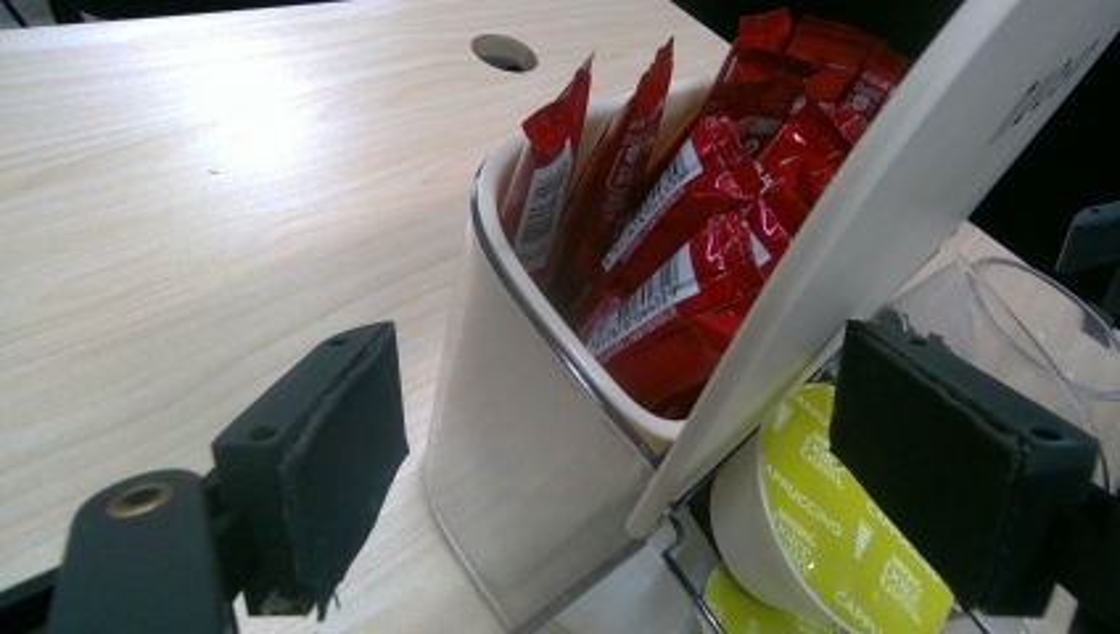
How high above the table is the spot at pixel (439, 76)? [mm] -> 0 mm.
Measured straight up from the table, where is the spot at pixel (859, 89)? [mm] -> 146 mm.
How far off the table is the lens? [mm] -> 210 mm.
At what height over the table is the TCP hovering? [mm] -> 123 mm.
